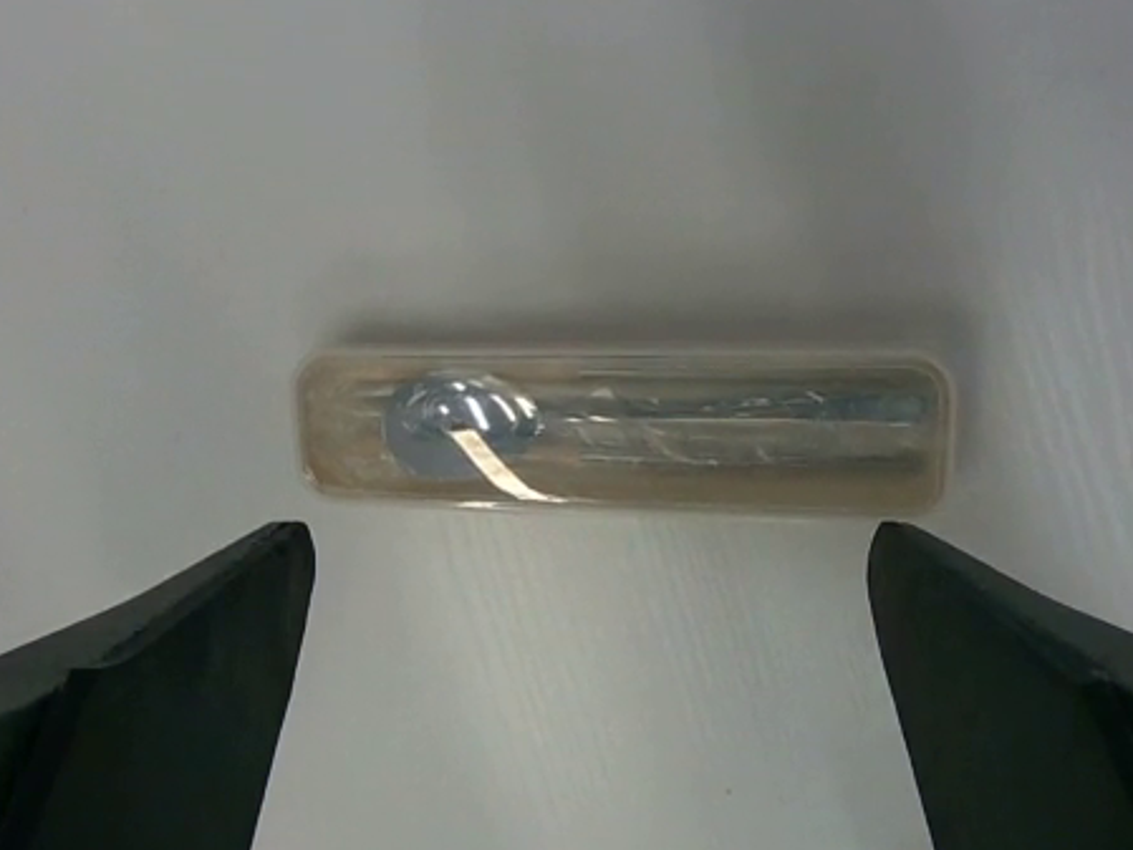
(1) Would the wrapped packet at [627, 427] make it through a 0.02 meters-wide passage?
Solution: no
(2) What is the maximum extent of the wrapped packet at [627, 427]? Use a full sentence.
Solution: Tip to tip, the wrapped packet at [627, 427] measures about 0.201 meters.
(3) What is the distance between the camera and the wrapped packet at [627, 427]? Use a full sentence.
Solution: The estimated depth of the wrapped packet at [627, 427] from the camera is 0.302 meters.
